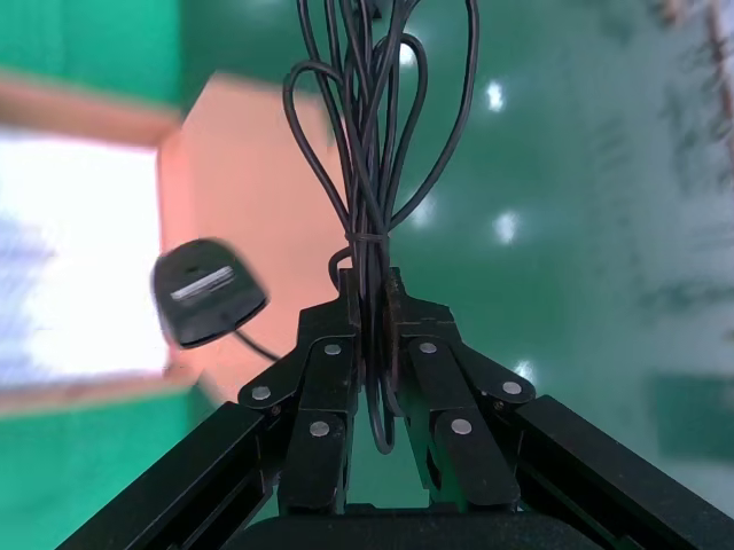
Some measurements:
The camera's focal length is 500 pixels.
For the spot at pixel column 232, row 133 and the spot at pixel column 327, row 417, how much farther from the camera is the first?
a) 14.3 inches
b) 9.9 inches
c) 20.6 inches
a
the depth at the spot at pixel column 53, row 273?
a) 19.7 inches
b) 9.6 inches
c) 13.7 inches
c
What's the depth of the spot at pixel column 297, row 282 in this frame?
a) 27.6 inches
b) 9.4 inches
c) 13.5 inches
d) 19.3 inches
d
